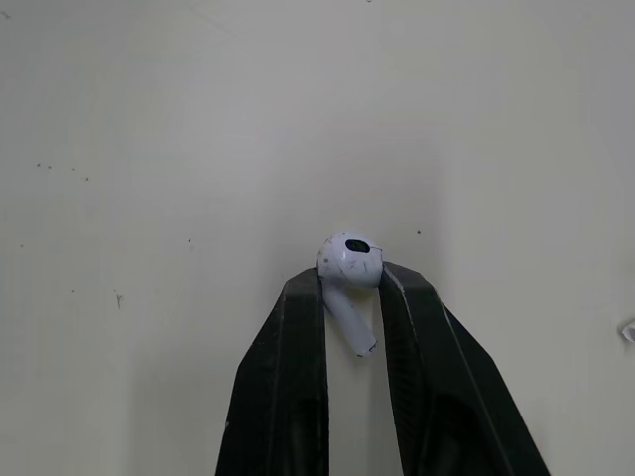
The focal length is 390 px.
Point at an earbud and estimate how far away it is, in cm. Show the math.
Pixel: (349, 262)
Edges: (349, 233), (349, 344)
Size in pixels = 344 - 233 = 111 px
Real size ~ 2.7 cm
Depth = focal length * real size / size in pixels = 390 * 2.7 / 111 = 9.5 cm
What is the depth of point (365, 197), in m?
0.111
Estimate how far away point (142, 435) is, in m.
0.098
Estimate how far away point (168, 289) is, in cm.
10.2
